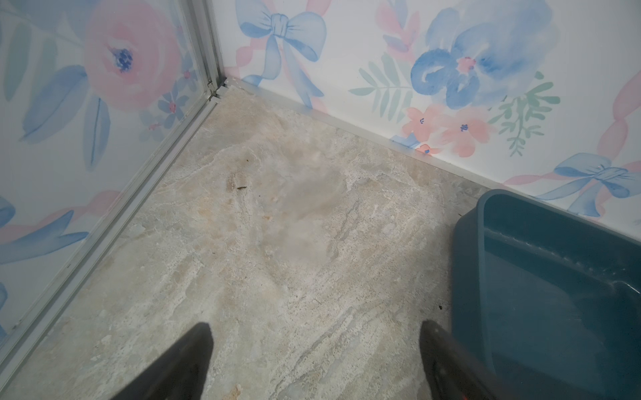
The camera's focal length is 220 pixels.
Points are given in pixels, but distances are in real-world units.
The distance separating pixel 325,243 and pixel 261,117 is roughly 23 cm.
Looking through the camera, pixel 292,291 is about 28 cm away.
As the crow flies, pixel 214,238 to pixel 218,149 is 13 cm.
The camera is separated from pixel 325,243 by 31 cm.
